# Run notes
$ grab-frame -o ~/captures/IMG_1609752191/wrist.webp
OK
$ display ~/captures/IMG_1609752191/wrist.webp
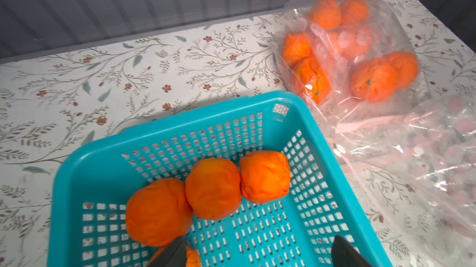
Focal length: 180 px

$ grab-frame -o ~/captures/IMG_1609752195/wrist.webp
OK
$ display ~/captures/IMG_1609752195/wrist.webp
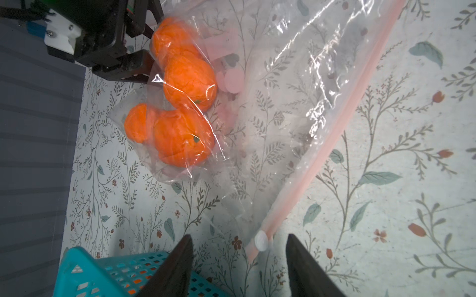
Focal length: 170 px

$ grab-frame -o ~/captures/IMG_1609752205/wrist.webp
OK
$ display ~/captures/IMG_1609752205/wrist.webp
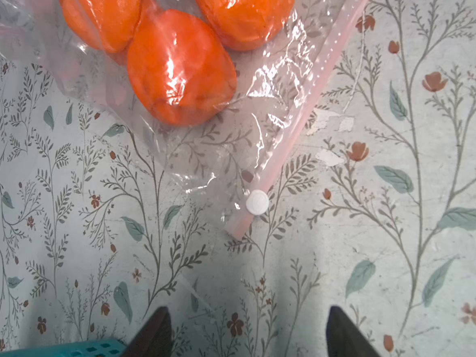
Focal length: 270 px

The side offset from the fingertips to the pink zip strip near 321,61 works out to 2.1 inches right.
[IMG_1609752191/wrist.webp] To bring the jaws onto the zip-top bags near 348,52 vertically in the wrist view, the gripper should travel 3.0 inches up.
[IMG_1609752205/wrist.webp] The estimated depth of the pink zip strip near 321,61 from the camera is 7.6 inches.
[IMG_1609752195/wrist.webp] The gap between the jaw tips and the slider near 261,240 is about 4.3 inches.
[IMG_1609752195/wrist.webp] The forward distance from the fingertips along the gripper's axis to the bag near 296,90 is 5.3 inches.
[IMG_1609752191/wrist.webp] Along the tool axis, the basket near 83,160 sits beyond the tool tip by 3.3 inches.
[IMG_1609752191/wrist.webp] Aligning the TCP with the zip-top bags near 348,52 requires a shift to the right.
